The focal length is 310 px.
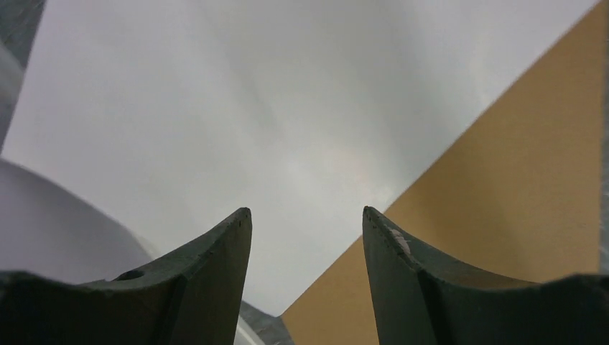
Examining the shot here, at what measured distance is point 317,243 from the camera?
0.951ft

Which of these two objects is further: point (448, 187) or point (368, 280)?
point (368, 280)

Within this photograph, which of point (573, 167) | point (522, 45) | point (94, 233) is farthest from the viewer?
point (94, 233)

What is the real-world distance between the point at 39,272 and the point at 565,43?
0.442 meters

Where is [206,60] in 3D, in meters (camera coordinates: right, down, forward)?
(-0.076, -0.084, 0.228)

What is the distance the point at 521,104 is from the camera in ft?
0.746

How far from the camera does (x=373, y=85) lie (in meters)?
0.229

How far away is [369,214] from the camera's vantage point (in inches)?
5.10

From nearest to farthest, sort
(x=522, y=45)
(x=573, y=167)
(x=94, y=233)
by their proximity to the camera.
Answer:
(x=522, y=45)
(x=573, y=167)
(x=94, y=233)

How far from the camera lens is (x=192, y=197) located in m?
0.277

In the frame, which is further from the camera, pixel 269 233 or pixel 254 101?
pixel 269 233

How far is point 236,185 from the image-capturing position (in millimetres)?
270

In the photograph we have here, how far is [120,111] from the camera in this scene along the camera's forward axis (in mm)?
248

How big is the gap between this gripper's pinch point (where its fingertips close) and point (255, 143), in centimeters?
11.9

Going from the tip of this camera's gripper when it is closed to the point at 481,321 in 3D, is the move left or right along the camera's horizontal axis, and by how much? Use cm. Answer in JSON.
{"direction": "right", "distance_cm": 3.0}

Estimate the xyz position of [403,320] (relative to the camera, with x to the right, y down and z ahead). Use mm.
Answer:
(25, 39, 82)

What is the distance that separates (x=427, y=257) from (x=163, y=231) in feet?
0.894

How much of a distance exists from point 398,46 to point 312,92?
0.224 ft

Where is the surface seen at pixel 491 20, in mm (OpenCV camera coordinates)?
(122, -102, 206)

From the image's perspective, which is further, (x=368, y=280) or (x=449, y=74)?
(x=368, y=280)

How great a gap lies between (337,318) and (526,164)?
9.04 inches

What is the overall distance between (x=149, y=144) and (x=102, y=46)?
7.9 cm

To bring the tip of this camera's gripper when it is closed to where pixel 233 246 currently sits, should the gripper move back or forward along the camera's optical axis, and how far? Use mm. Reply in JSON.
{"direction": "back", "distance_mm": 40}

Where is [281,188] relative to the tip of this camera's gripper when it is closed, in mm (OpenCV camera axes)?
(-22, -6, 119)

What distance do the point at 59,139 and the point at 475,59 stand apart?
33.6 cm

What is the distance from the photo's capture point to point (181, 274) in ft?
0.233

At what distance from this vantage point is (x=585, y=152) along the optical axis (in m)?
0.240
